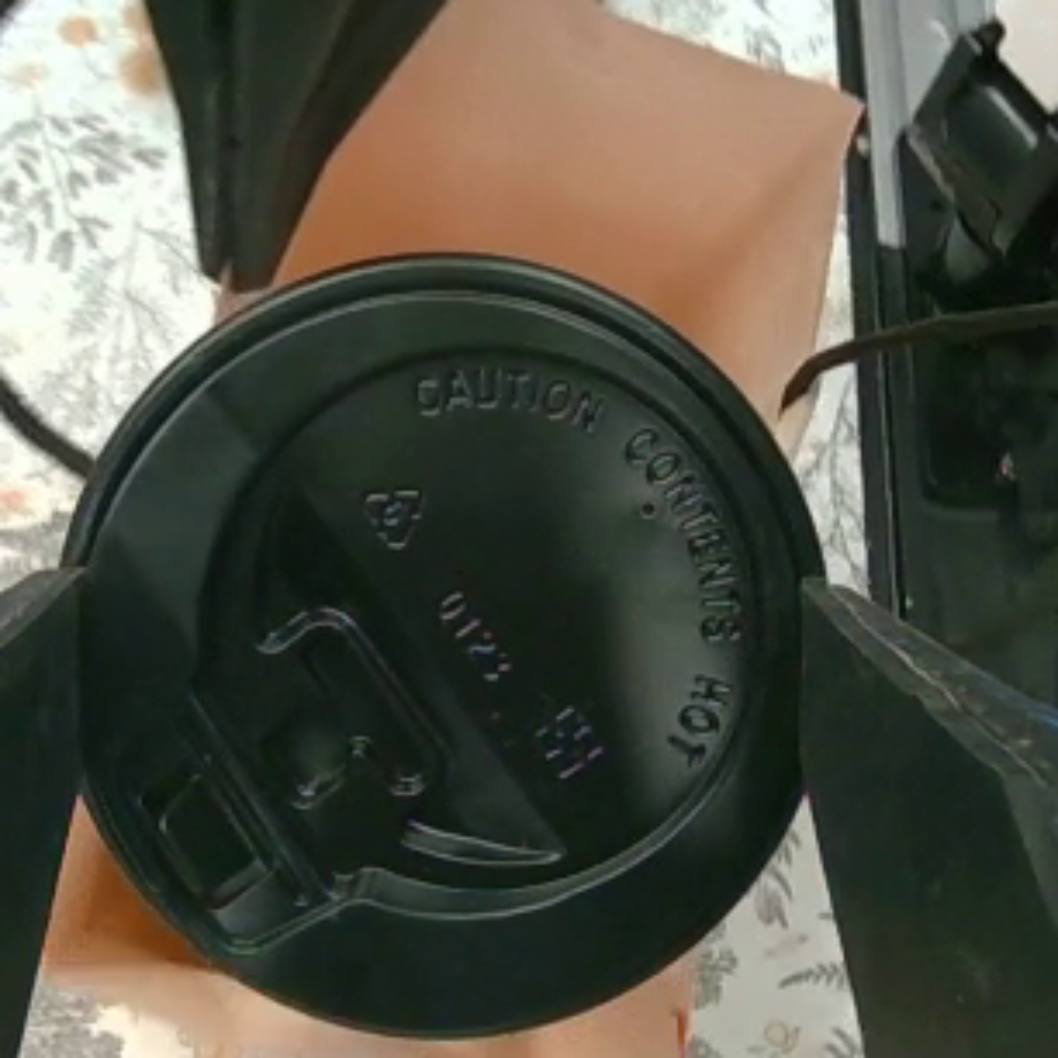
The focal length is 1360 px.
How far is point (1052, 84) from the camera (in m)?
0.460
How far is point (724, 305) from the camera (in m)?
0.326
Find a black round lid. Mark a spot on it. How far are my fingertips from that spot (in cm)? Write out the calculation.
Where the fingertips would meet: pixel (444, 612), depth: about 14.9 cm
Black round lid: pixel (451, 554), depth: about 14.6 cm
Ahead = object depth - fingertip depth = 14.6 - 14.9 = -0.3 cm
Right of the fingertips: about 0.1 cm
Down from the fingertips: about -0.7 cm
Distance = sqrt(ahead^2 + right^2 + down^2) = sqrt((-0.3)^2 + 0.1^2 + (-0.7)^2) = 0.8 cm
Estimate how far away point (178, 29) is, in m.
0.213
